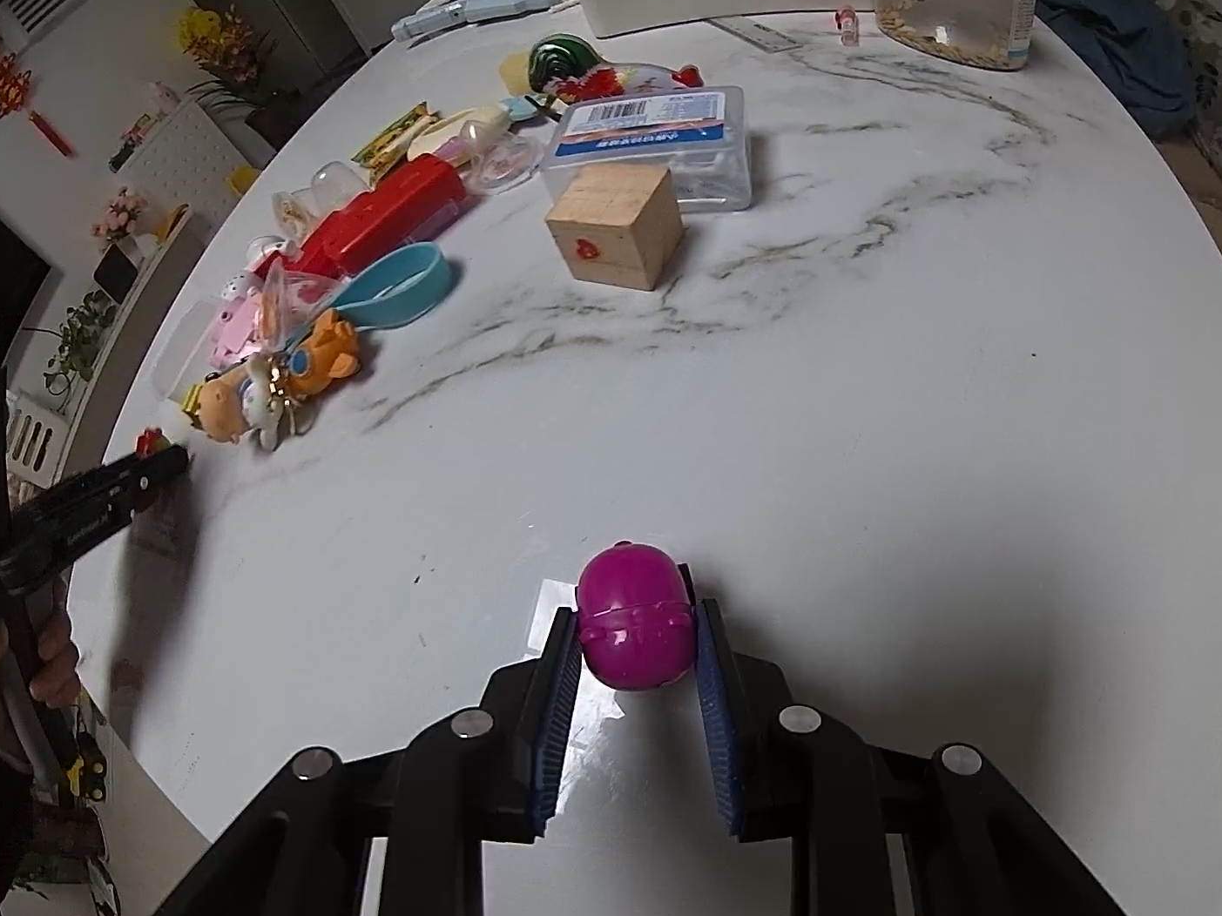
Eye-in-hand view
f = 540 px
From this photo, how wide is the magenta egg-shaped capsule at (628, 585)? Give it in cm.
Approximately 2.4 cm.
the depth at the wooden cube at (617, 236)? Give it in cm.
Roughly 16.7 cm from the viewpoint.
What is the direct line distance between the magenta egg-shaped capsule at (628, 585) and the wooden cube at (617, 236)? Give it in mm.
I'd say 120 mm.
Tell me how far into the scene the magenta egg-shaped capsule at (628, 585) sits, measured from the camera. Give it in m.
It's about 0.113 m away.
